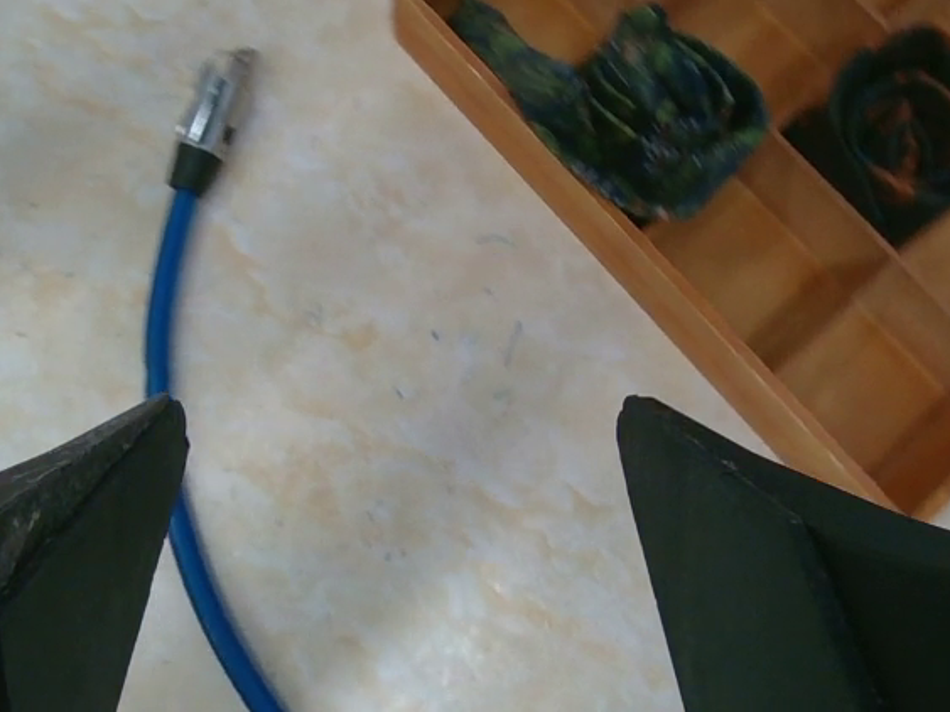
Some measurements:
For the fingers to line up with the tray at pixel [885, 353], the hand should shift 23.8 cm to the right.
Only counting the approach direction, the tray is forward of the fingertip plane by 14.0 cm.
